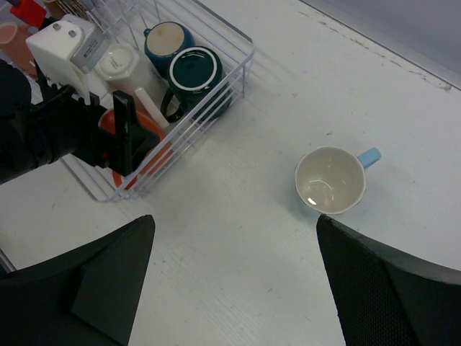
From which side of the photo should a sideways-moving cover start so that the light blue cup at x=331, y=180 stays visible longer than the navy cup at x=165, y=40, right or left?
left
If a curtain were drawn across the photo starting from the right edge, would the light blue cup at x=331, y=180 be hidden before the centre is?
yes
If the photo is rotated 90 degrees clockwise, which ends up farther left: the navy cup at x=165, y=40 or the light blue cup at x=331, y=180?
the light blue cup
